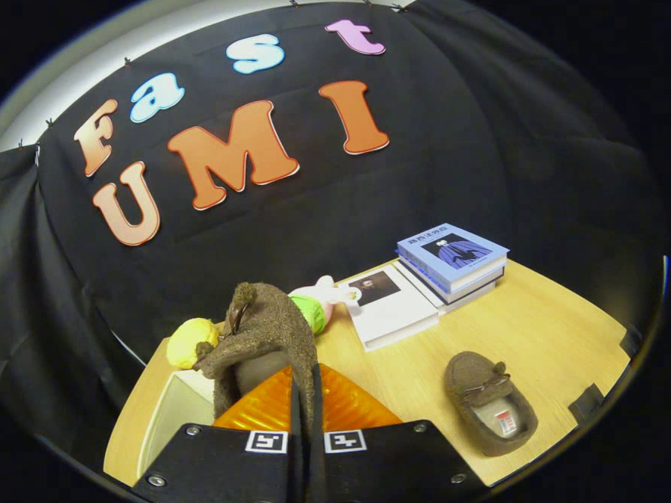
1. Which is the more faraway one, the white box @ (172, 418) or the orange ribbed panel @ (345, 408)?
the white box
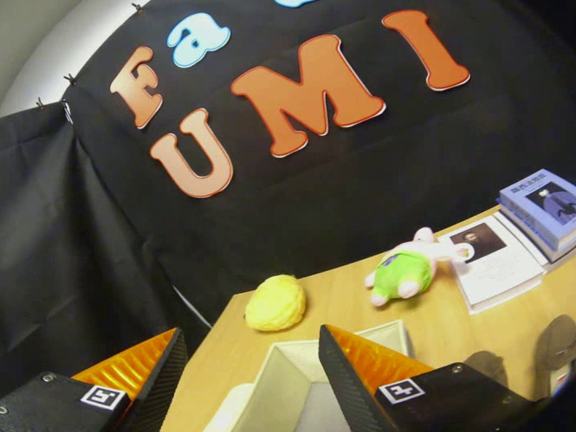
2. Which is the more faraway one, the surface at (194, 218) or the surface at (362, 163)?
the surface at (194, 218)
